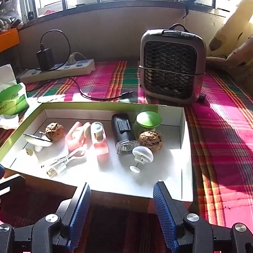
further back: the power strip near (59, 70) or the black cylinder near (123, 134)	The power strip.
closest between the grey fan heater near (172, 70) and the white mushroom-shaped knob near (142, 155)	The white mushroom-shaped knob.
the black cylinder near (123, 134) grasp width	1.0 in.
